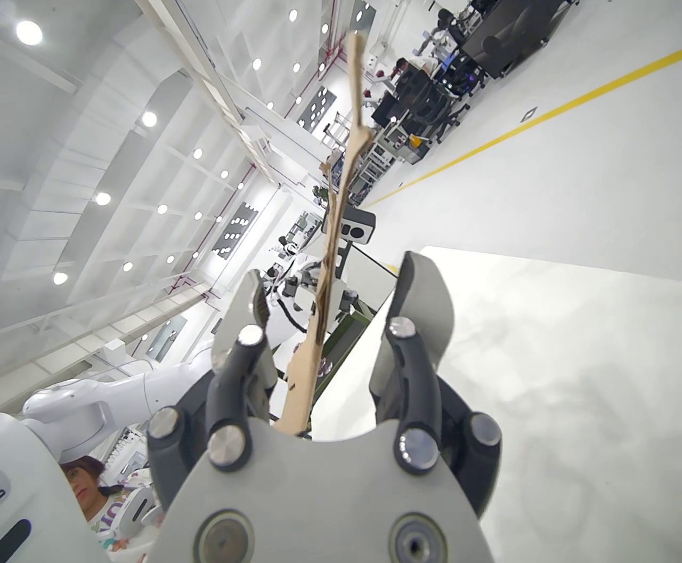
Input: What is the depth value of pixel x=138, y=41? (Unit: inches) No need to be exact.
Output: 111
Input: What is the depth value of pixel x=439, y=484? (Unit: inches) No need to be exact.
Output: 2
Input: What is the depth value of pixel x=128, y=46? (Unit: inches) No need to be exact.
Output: 108
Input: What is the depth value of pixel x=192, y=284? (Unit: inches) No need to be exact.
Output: 271
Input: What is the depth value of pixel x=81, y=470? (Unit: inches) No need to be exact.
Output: 28
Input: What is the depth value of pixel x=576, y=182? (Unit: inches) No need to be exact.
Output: 45
